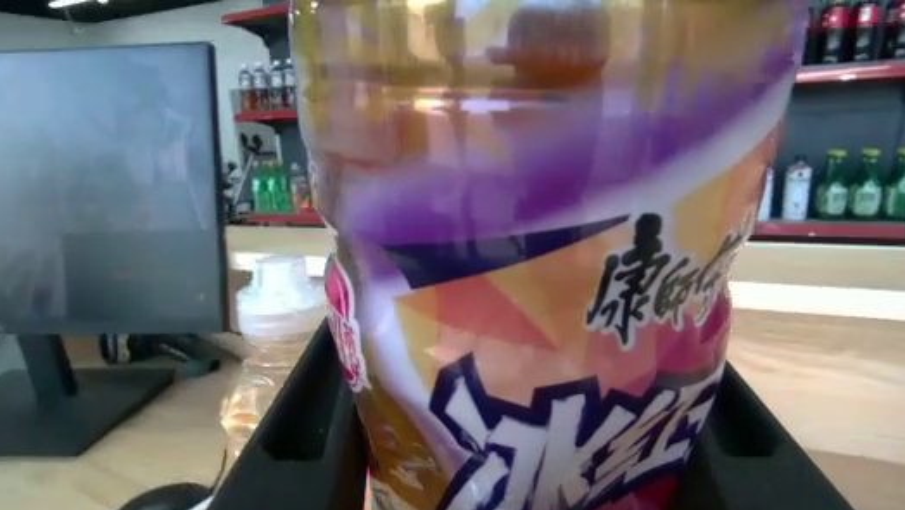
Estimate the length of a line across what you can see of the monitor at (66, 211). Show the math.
True size ≈ 38.4 cm
Endpoints: (65, 50), (69, 453)
Size in pixels = √((69 − 65)² + (453 − 50)²) = 403 px
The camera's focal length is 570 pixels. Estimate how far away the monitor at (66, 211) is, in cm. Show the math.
Distance = focal length × true size / size in pixels = 570 × 38.4 / 403 = 54.3 cm
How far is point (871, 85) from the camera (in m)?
1.58
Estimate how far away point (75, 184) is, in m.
0.54
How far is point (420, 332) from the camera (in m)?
0.07
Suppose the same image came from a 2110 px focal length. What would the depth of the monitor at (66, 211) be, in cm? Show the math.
Distance = focal length × true size / size in pixels = 2110 × 38.4 / 403 = 201.1 cm
